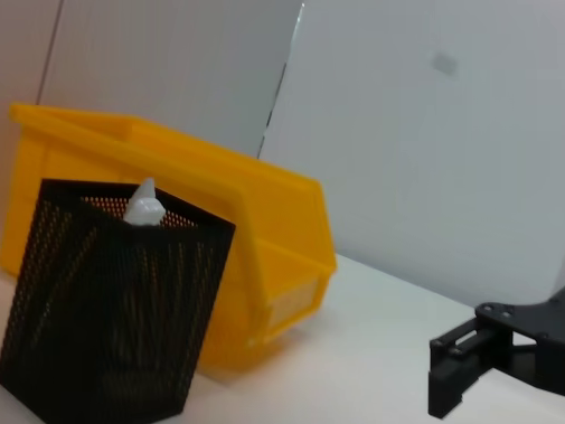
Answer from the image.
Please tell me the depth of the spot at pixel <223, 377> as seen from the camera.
0.435 meters
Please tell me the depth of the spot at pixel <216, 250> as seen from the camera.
0.349 meters
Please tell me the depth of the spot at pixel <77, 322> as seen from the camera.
0.322 meters
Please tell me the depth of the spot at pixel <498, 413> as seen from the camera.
0.508 meters
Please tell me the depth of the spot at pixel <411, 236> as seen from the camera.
0.843 meters
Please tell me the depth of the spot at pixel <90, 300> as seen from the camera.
0.317 meters
